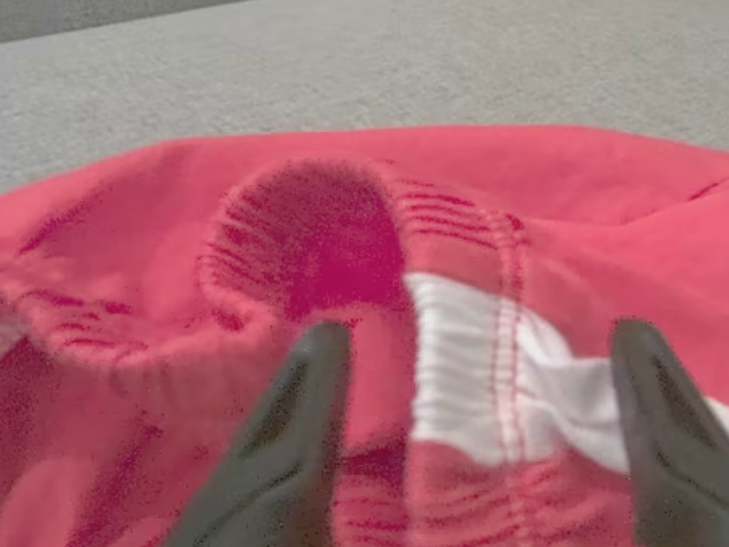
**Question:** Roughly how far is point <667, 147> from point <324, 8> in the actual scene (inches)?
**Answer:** Roughly 6.0 inches in a straight line.

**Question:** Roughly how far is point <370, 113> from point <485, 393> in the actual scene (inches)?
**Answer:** Roughly 6.2 inches in a straight line.

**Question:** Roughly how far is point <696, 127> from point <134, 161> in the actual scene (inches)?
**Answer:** Roughly 7.7 inches in a straight line.

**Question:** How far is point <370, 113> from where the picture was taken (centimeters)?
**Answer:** Somewhere near 24.1 centimeters.

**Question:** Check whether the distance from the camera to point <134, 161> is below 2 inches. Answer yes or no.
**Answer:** No.

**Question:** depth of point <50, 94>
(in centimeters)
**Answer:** I'd estimate 23.5 centimeters.

